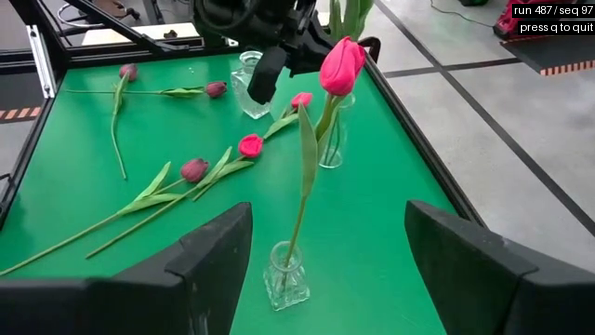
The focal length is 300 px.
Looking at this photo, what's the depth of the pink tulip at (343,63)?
238 millimeters.

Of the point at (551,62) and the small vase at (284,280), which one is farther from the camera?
The point at (551,62).

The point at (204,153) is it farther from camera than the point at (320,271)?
Yes.

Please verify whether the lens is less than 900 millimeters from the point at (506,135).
No.

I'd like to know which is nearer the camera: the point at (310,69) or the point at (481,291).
The point at (481,291).

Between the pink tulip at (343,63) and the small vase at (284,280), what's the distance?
274 millimeters.

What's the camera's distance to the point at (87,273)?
419 millimeters.

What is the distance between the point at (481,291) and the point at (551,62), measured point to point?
3107 millimeters.

